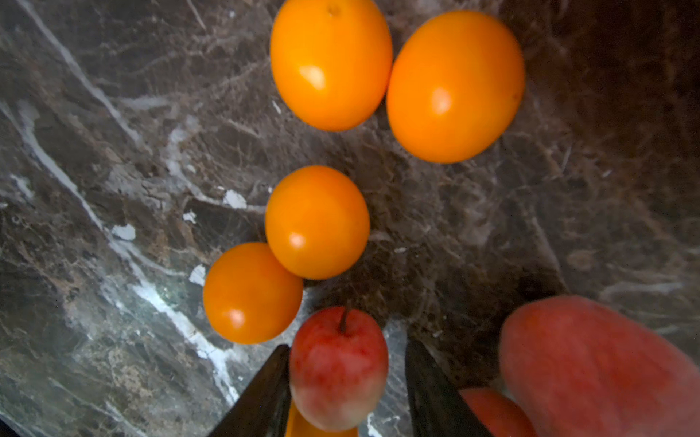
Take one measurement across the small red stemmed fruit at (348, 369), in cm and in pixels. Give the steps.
Real size ≈ 3.3 cm
Endpoints: (289, 369), (388, 369)
Size in pixels = 388 - 289 = 99 px
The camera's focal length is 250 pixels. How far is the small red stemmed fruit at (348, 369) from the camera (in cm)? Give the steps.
Depth = focal length · real size / size in pixels = 250 · 3.3 / 99 = 8.3 cm
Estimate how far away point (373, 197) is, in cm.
9.2
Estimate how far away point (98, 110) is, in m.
0.100
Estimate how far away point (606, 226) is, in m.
0.083
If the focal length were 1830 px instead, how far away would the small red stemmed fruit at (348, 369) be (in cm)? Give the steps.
Depth = focal length · real size / size in pixels = 1830 · 3.3 / 99 = 61.0 cm
